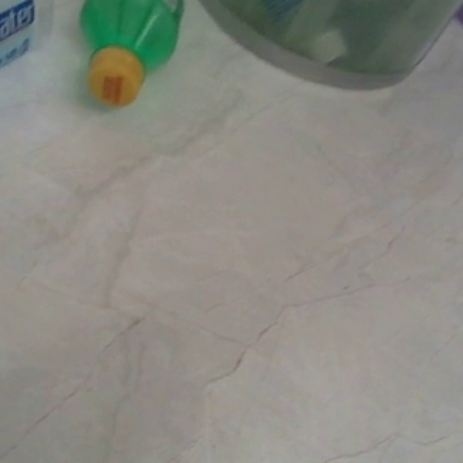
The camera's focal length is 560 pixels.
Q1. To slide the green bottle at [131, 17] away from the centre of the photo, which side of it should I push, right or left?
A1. right

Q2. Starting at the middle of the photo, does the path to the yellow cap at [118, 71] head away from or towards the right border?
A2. away from

